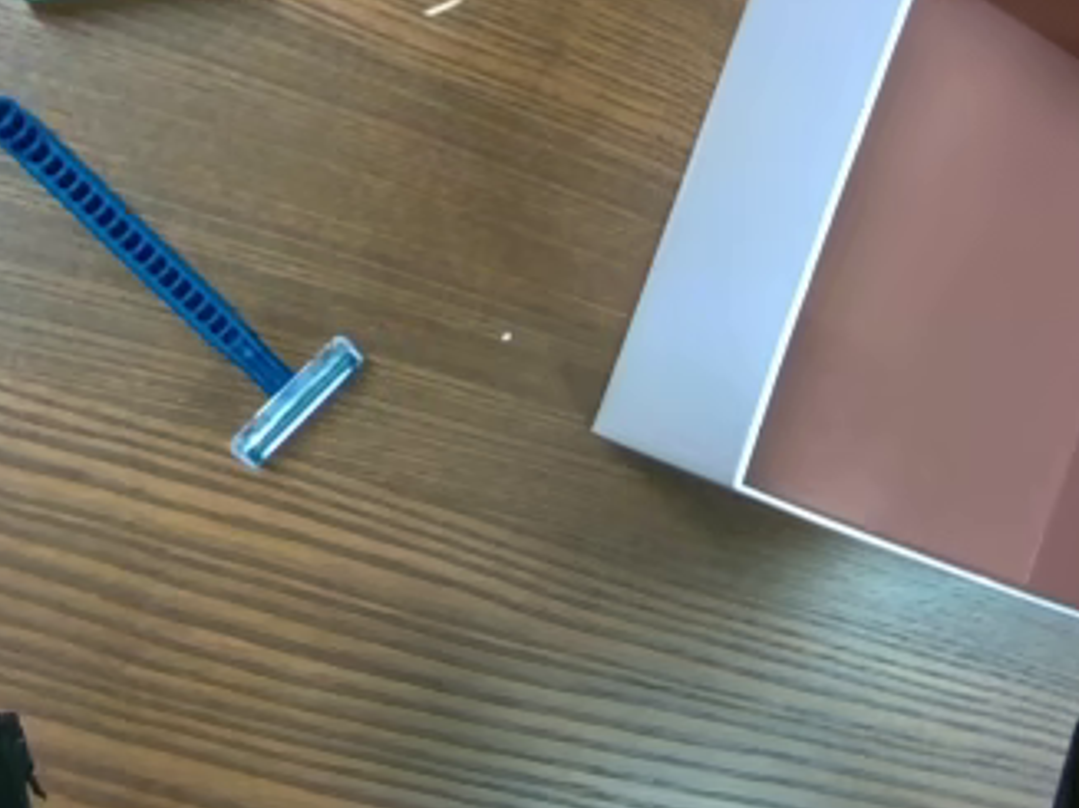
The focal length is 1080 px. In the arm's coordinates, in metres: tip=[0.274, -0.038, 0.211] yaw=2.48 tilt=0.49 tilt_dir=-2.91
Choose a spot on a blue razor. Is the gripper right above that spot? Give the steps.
Blue razor: at (301, 390)
Going straight down, the gripper lands at: (299, 441)
Gap right in the picture: about -0.001 m
Gap up in the picture: about 0.016 m
Picture right, in the arm's axes = (cos(yaw), sin(yaw)) = (cos(2.48), sin(2.48)) = (-0.789, 0.614)
Picture up, in the arm's axes = (-sin(yaw), cos(yaw)) = (-0.614, -0.789)
Move = gap right * picture right + gap up * picture up = -0.001 * (-0.789, 0.614) + 0.016 * (-0.614, -0.789) = (-0.009, -0.013) m
Goal = tip + move = (0.274, -0.038) + (-0.009, -0.013) = (0.265, -0.051) m
Length of the move = sqrt((-0.009)^2 + (-0.013)^2) = 0.016 m
Lined up (within 0.02 m)? 0.016 < 0.02, so yes
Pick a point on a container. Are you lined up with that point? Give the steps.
Container: at (1070, 140)
Going straight down, the gripper lands at: (299, 441)
Gap right in the picture: about 0.273 m
Gap up in the picture: about 0.101 m
Picture right, in the arm's axes = (cos(yaw), sin(yaw)) = (cos(2.48), sin(2.48)) = (-0.789, 0.614)
Picture up, in the arm's axes = (-sin(yaw), cos(yaw)) = (-0.614, -0.789)
Move = gap right * picture right + gap up * picture up = 0.273 * (-0.789, 0.614) + 0.101 * (-0.614, -0.789) = (-0.277, 0.088) m
Goal = tip + move = (0.274, -0.038) + (-0.277, 0.088) = (-0.003, 0.050) m
Length of the move = sqrt((-0.277)^2 + 0.088^2) = 0.291 m
Lined up (within 0.02 m)? 0.291 >= 0.02, so no
